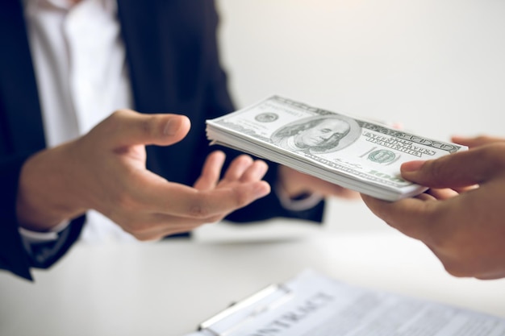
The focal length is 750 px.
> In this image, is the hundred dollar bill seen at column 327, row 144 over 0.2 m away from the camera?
Yes
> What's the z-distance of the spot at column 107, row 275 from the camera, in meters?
0.593
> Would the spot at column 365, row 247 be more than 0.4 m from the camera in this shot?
Yes
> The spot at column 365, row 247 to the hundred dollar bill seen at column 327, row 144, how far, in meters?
0.194
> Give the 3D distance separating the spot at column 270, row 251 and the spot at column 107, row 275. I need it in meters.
0.134
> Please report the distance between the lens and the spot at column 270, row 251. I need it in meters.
0.623
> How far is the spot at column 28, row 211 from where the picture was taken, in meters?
0.582
